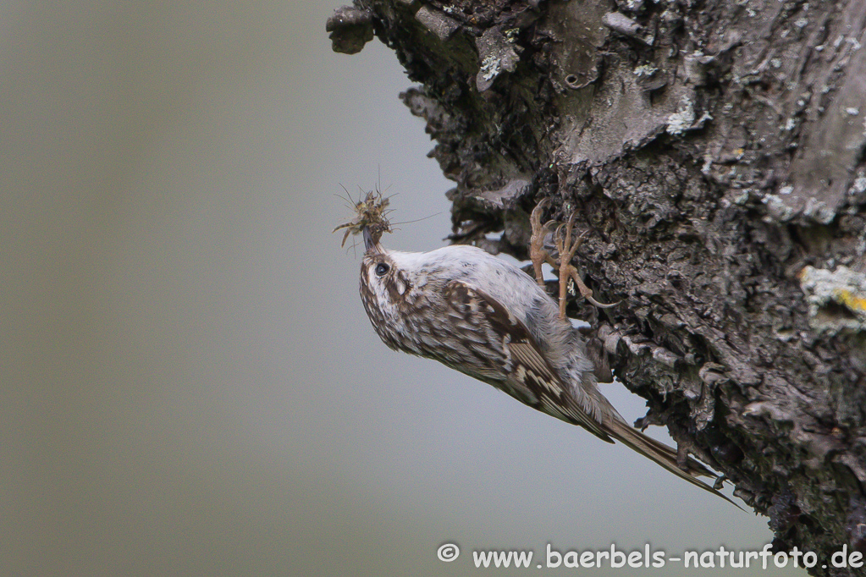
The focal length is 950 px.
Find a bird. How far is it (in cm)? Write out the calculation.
Location: (497, 332)
Opposite edges: (338, 228), (729, 501)
Size in the image = √((729 − 338)² + (501 − 228)²) = 477 px
Physical size ≈ 12.5 cm
Distance = focal length × physical size / size in the image = 950 × 12.5 / 477 = 24.9 cm
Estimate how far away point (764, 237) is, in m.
0.173
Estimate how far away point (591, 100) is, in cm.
19.4
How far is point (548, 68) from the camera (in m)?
0.200
